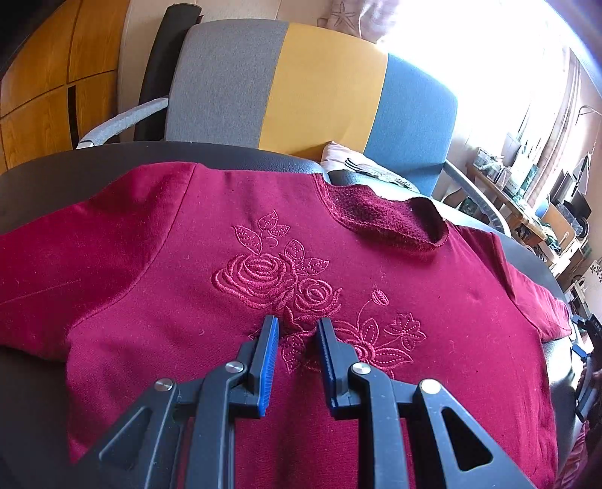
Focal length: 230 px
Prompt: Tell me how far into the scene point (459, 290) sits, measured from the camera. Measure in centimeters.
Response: ~16.0 cm

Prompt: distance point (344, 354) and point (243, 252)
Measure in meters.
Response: ~0.087 m

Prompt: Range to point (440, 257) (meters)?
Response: ~0.184 m

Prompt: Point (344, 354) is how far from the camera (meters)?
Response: ~0.087 m

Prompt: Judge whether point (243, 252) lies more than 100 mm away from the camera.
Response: Yes

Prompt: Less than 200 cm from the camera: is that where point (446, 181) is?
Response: Yes

